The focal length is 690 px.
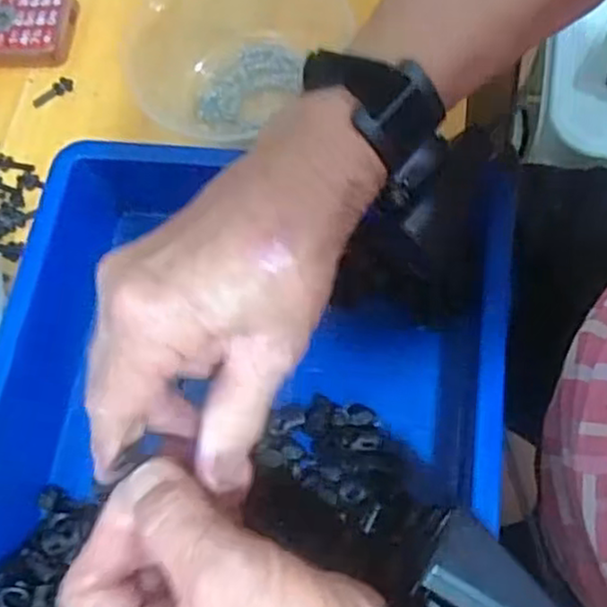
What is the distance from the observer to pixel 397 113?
0.864 ft

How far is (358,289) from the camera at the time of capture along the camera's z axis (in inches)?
15.55

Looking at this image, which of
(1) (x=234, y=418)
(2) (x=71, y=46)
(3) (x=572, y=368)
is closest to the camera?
(1) (x=234, y=418)

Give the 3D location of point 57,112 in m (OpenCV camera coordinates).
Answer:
(-0.161, -0.130, 0.486)

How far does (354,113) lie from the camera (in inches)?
10.37

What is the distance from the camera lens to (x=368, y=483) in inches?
14.13

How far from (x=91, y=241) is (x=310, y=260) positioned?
195 mm

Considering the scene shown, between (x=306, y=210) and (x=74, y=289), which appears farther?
(x=74, y=289)

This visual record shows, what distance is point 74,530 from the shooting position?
362mm

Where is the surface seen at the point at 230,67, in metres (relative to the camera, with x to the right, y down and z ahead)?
(-0.047, -0.159, 0.466)

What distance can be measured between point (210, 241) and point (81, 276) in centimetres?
18.3

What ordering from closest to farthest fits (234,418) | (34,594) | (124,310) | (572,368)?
1. (124,310)
2. (234,418)
3. (34,594)
4. (572,368)

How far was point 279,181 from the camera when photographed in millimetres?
266

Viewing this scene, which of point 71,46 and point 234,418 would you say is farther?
point 71,46

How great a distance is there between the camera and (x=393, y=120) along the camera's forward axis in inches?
10.37

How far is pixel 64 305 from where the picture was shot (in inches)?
16.43

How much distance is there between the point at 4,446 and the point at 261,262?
21.5 centimetres

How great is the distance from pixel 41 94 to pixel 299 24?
7.12 inches

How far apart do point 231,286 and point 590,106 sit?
1.839 feet

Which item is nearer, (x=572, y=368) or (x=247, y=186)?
(x=247, y=186)

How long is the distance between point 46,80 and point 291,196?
310 mm

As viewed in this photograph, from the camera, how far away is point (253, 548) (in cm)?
24.4

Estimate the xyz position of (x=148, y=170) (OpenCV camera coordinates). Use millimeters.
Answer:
(-83, -74, 395)
